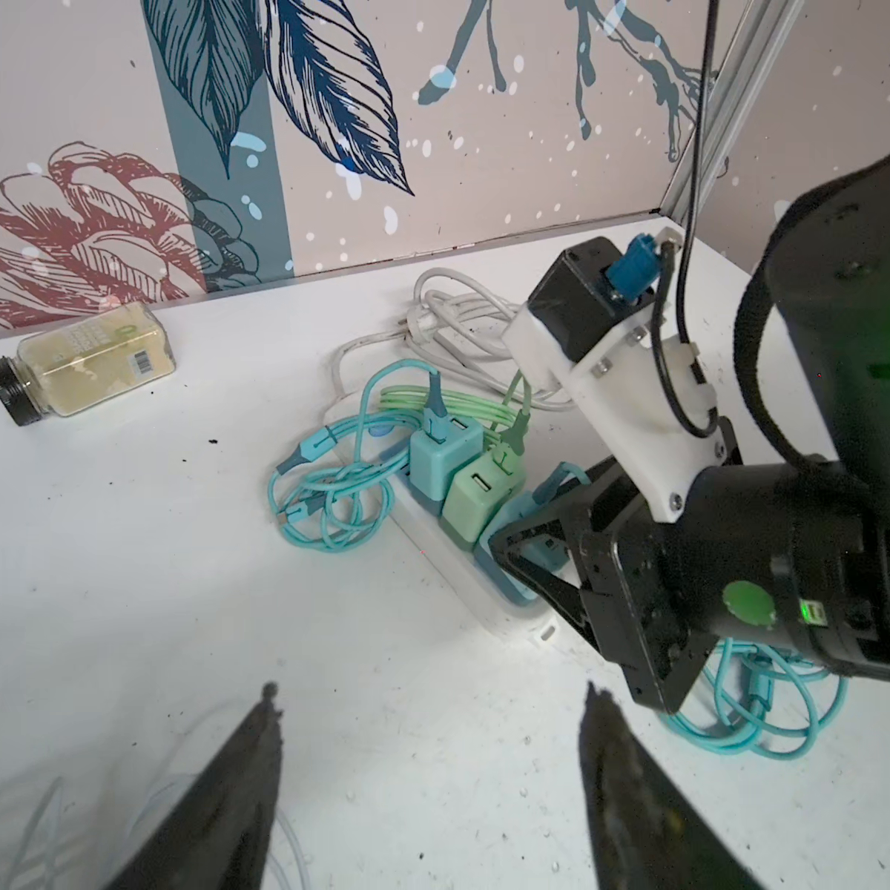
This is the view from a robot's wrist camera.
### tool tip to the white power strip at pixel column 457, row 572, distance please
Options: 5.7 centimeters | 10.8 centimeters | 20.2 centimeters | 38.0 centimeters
20.2 centimeters

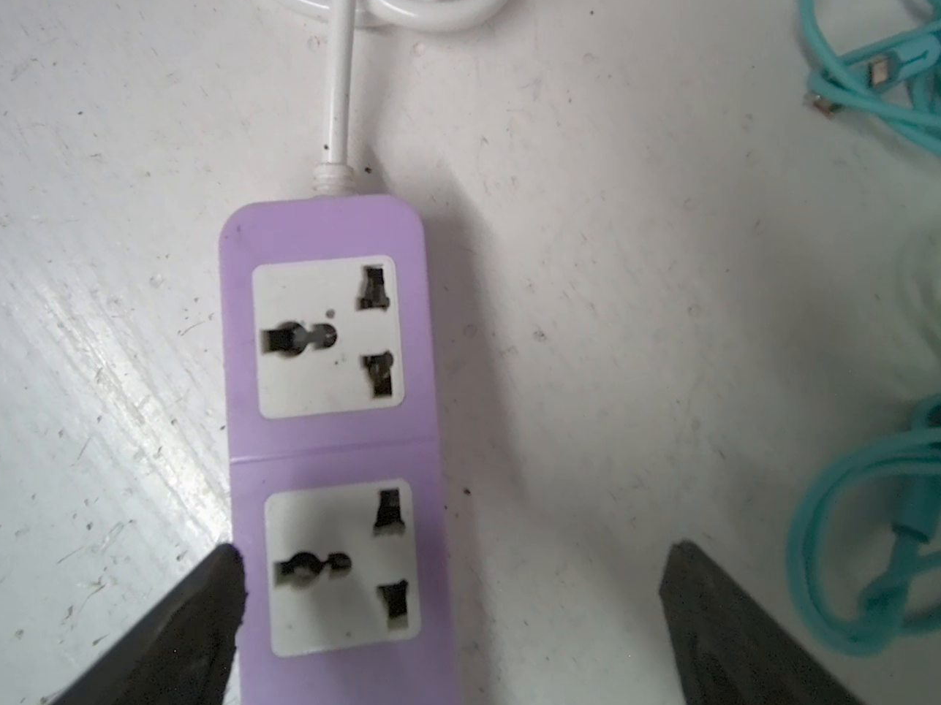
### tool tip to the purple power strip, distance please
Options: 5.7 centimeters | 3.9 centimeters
3.9 centimeters

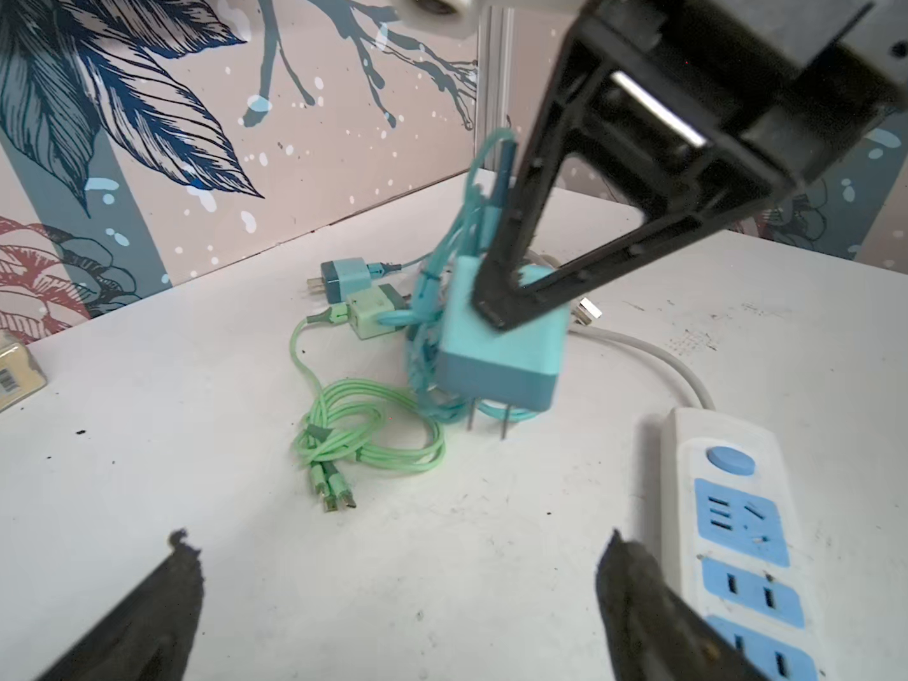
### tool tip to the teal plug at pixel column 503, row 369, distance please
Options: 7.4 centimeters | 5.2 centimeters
7.4 centimeters

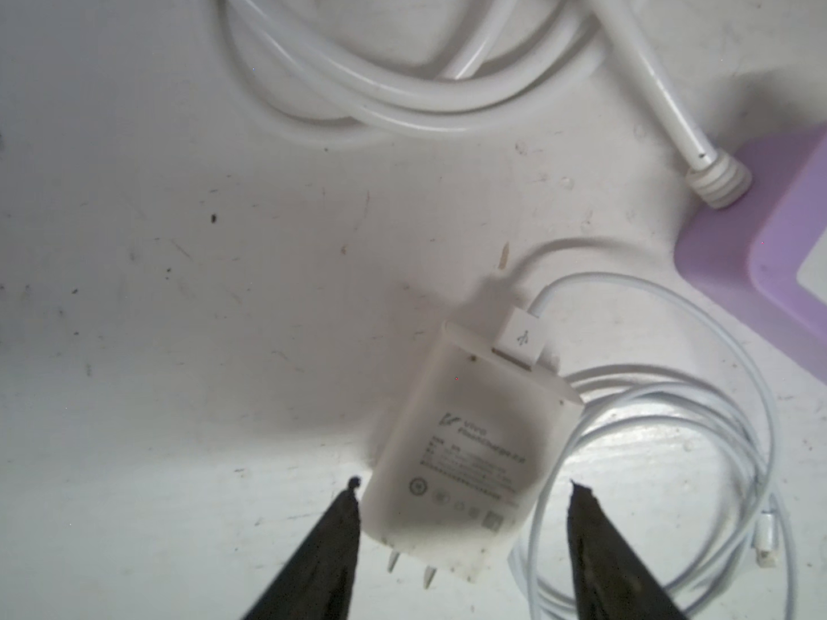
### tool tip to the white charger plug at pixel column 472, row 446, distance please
1.6 centimeters

